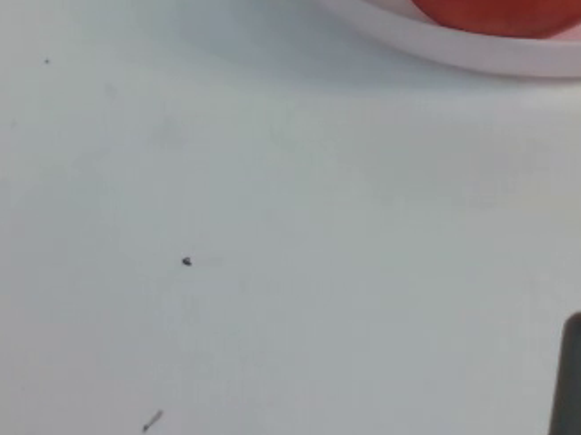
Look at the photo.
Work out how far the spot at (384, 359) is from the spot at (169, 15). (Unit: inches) ~6.6 in
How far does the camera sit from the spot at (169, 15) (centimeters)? Depth: 38.0 cm.
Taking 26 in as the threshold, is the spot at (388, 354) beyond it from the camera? No
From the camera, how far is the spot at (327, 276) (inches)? The spot at (327, 276) sits about 11.4 in away.
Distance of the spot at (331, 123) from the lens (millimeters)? Around 334 mm.
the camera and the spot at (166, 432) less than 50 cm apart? Yes
